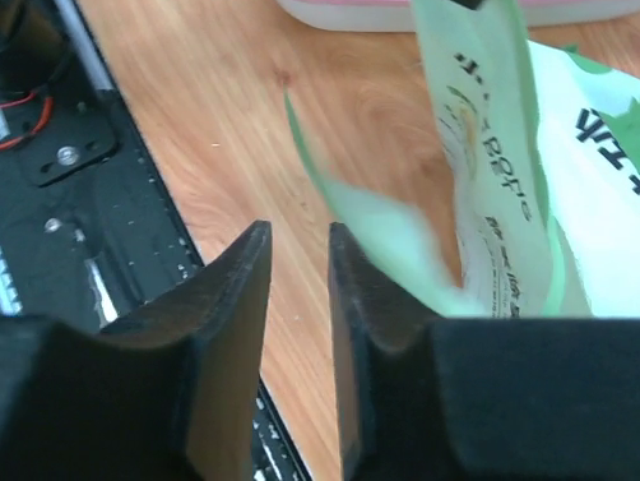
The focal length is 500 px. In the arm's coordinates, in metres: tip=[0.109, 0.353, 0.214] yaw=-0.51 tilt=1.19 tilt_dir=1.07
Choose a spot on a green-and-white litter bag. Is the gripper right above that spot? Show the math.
Green-and-white litter bag: at (592, 197)
Going straight down, the gripper lands at: (313, 293)
Offset right in the image ~ 0.104 m
Offset up in the image ~ 0.019 m
Image right, in the arm's axes = (cos(yaw), sin(yaw)) = (cos(-0.51), sin(-0.51)) = (0.873, -0.488)
Image up, in the arm's axes = (-sin(yaw), cos(yaw)) = (0.488, 0.873)
Move = offset right * image right + offset up * image up = 0.104 * (0.873, -0.488) + 0.019 * (0.488, 0.873) = (0.100, -0.034) m
Goal = tip + move = (0.109, 0.353) + (0.100, -0.034) = (0.209, 0.319) m
Length of the move = sqrt(0.100**2 + (-0.034)**2) = 0.106 m
Lined up (within 0.02 m)? 0.106 >= 0.02, so no
